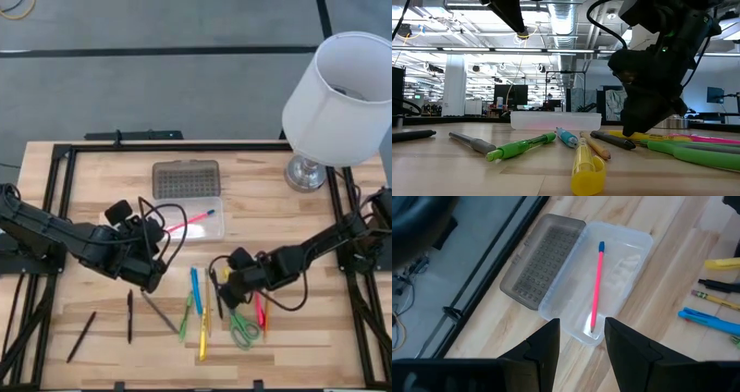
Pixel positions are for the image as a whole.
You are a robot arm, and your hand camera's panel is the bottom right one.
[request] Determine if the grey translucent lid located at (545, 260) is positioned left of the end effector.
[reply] yes
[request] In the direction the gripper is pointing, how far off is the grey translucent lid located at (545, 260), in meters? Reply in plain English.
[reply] 0.321 metres.
